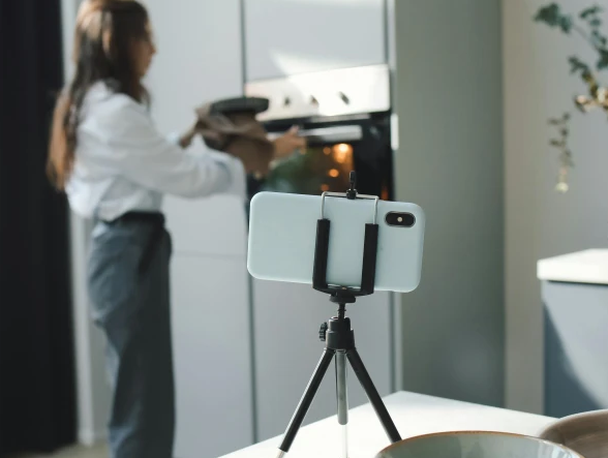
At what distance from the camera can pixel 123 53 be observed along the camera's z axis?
227cm

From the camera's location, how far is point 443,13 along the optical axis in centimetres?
240

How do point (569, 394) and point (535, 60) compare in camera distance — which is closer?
point (569, 394)

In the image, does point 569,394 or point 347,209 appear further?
point 569,394

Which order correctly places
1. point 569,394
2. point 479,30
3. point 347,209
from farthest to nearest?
point 479,30 → point 569,394 → point 347,209

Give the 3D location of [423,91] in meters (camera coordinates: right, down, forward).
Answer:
(0.35, -0.40, 2.35)

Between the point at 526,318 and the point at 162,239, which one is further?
the point at 526,318

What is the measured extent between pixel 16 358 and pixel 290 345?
50.8 inches

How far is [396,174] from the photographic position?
7.46 feet

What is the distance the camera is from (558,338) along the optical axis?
6.71 feet

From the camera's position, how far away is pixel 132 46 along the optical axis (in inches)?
89.1

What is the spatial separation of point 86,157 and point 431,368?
1182 millimetres

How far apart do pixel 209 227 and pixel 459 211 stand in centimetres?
85

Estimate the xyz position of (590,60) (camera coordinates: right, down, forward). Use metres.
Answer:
(0.90, -0.53, 2.52)

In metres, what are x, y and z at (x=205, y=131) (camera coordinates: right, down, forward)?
(-0.29, -0.28, 2.34)

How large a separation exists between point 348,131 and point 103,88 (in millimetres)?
712

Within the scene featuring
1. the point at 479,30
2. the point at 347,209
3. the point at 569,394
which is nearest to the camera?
the point at 347,209

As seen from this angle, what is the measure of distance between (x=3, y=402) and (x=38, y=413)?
147 millimetres

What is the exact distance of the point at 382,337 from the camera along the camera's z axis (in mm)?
2334

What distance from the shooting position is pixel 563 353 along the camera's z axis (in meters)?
2.04

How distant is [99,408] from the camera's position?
338 centimetres

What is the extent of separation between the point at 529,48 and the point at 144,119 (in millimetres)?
1296

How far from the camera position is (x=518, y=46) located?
2.67 m
